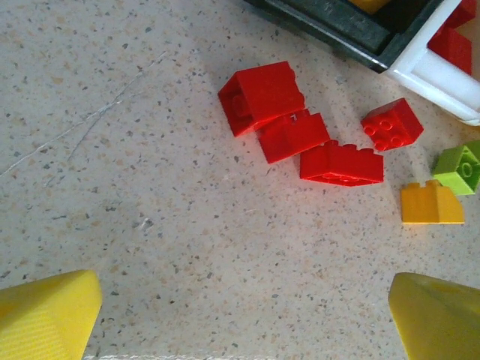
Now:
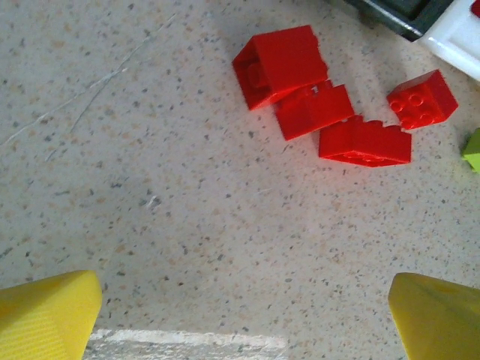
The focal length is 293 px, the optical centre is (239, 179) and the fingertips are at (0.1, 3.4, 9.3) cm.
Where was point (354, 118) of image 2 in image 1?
[330, 142]
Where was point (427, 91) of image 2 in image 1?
[395, 116]
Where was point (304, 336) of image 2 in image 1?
[292, 350]
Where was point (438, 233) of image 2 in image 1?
[414, 247]
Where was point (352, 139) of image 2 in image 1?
[329, 161]
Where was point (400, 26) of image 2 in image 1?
[367, 60]
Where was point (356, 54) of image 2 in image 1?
[331, 84]
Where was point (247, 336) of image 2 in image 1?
[236, 352]
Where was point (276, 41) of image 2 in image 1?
[257, 75]
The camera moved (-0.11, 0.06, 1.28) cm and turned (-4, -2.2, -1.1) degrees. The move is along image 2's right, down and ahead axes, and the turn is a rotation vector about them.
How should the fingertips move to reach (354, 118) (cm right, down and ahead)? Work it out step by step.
Match in image 1: (330, 142)
Lens distortion: small
Corrected for the turn = (330, 142) rotated by (4, 2.2, 1.1) degrees = (345, 122)
Parallax in x = 345 - 354 = -9 px, too small to triangulate
Estimated depth ≈ 17.0 cm
Right of the camera = (x - centre x) · depth / focal length = (354 - 239) · 17.0 / 293 = 6.7 cm
Down from the camera = (y - centre y) · depth / focal length = (118 - 179) · 17.0 / 293 = -3.5 cm
From the fingertips = (right, down, depth) - fingertips = (6.7, -3.5, 17.0) - (0.1, 3.4, 9.3) = (6.6, -6.9, 7.7) cm
Is that point where the fingertips would close? no
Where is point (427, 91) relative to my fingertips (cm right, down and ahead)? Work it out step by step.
Match in image 1: (395, 116)
Lens distortion: small
Corrected for the turn = (395, 116) rotated by (4, 2.2, 1.1) degrees = (414, 96)
Parallax in x = 414 - 427 = -13 px
Pixels from centre = 414 - 239 = 175 px
Depth = (focal length · move right - pixels from centre · move ahead) / parallax = (293 · (-0.11) - 175 · 1.28) / (-13) = (-32.23 - 224) / (-13) = -256.23 / (-13) = 19.7 cm
Right of the camera ≈ 12.8 cm
Down from the camera ≈ -6.0 cm
From the fingertips = (right, down, depth) - fingertips = (12.8, -6.0, 19.7) - (0.1, 3.4, 9.3) = (12.7, -9.4, 10.4) cm
Is that point where the fingertips would close? no
